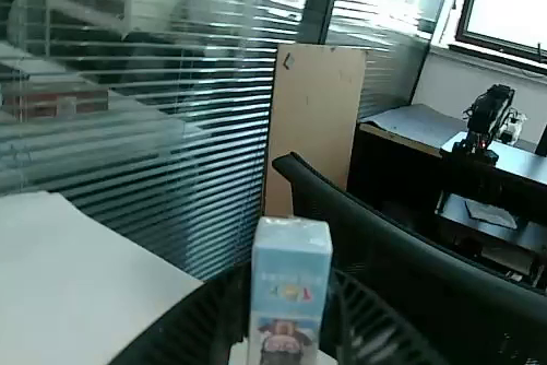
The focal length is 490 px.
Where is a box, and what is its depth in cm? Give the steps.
Pixel: (293, 248)
Edge pixels: (249, 335), (318, 339)
Size in the image = √((318 − 249)² + (339 − 335)²) = 69 px
Actual size ≈ 1.8 cm
Depth = focal length × actual size / size in the image = 490 × 1.8 / 69 = 12.8 cm
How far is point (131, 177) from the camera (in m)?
0.927
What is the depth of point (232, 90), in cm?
106.5
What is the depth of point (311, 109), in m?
1.175
